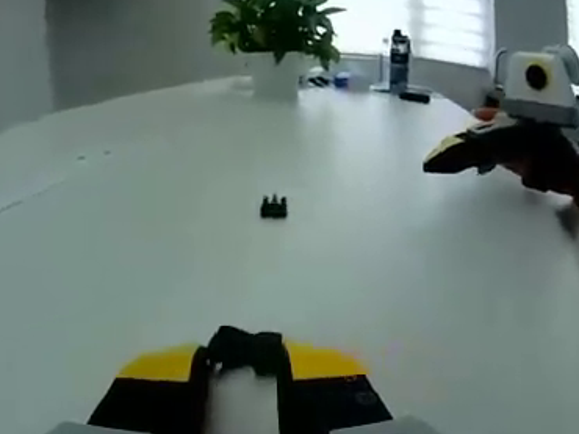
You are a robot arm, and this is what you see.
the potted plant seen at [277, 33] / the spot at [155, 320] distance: 31.8 inches.
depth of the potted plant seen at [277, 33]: 30.0 inches.
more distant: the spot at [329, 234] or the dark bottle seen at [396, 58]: The dark bottle seen at [396, 58].
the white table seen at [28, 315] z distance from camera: 5.0 inches.
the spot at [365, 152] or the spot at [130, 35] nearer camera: The spot at [365, 152].
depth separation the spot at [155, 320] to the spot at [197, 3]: 71.8 inches.
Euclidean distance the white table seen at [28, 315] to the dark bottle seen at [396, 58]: 50.1 inches.
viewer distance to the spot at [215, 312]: 6.0 inches.
